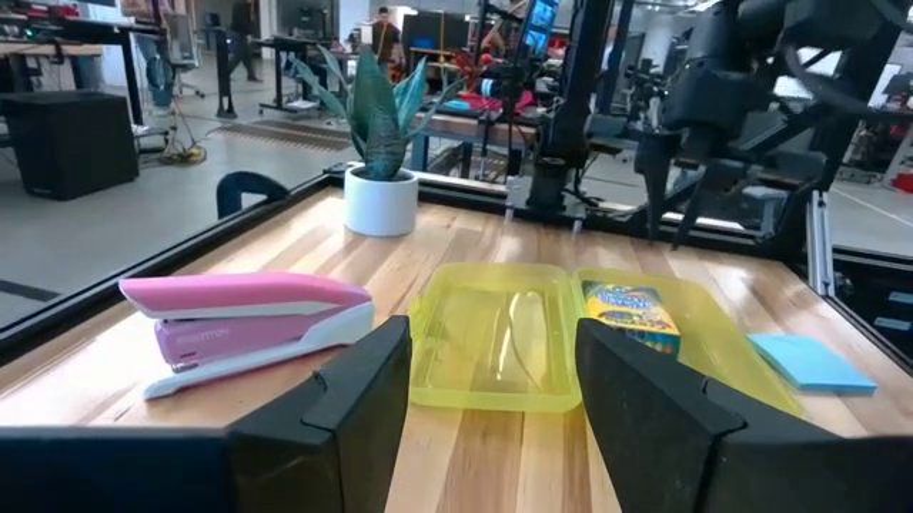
The up/down move of the end effector in its own frame that lines it up with the case seen at 491,342 is 15.3 centimeters down.
The fingertips would come level with the case seen at 491,342 after a forward move of 26.4 centimeters.
